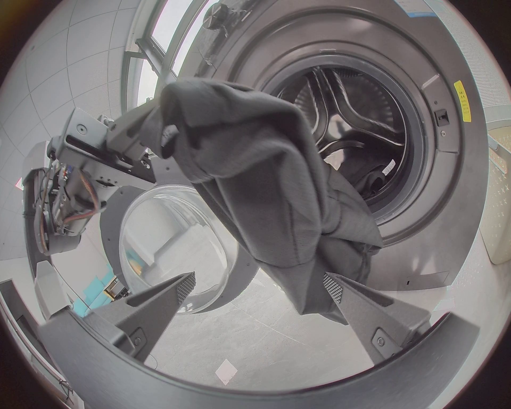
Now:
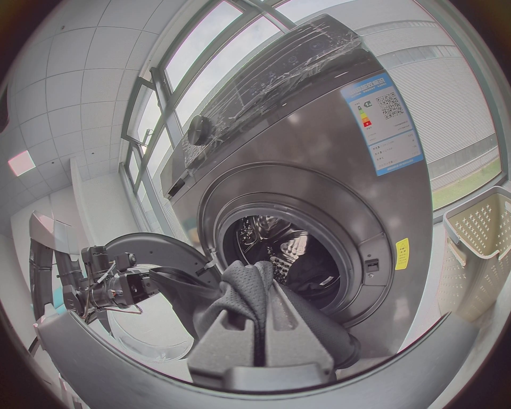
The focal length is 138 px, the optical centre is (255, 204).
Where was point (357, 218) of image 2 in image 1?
[410, 55]
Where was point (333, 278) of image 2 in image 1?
[396, 162]
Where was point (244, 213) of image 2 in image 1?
[284, 74]
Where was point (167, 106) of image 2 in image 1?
[162, 68]
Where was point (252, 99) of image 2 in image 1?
out of view
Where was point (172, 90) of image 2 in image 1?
[164, 51]
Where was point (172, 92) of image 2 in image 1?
[164, 53]
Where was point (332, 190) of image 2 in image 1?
[376, 27]
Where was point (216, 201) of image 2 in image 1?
[243, 80]
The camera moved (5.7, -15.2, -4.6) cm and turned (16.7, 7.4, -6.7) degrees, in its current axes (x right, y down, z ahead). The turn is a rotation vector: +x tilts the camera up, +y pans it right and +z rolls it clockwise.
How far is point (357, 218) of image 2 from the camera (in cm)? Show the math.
Same point in image 1: (410, 55)
Lens distortion: too large to triangulate
Depth ≈ 16.1 cm
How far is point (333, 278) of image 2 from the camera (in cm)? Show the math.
Same point in image 1: (396, 162)
Lens distortion: too large to triangulate
Depth ≈ 26.2 cm
